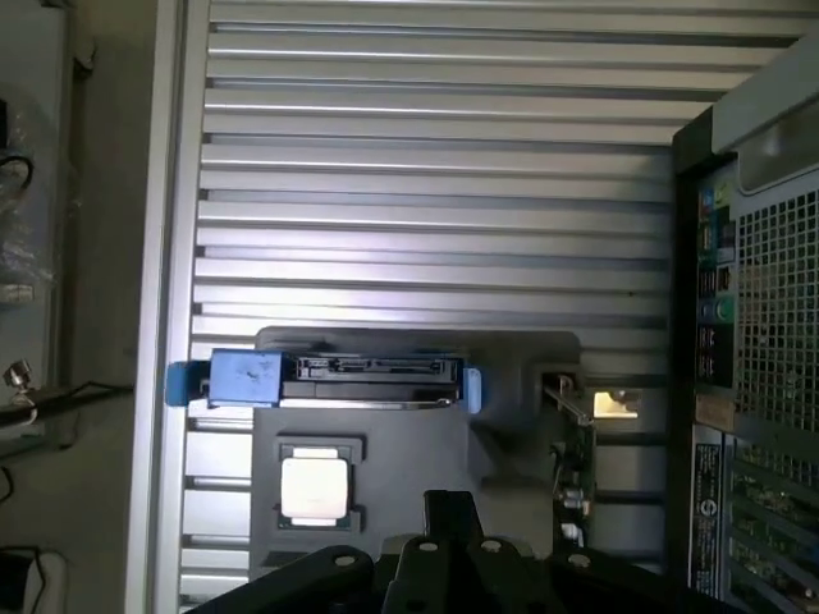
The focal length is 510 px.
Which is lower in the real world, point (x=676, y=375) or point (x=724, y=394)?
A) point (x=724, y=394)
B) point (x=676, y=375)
B) point (x=676, y=375)
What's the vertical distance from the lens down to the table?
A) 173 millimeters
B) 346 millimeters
B) 346 millimeters
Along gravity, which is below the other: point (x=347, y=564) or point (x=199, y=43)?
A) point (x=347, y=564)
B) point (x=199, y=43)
B) point (x=199, y=43)
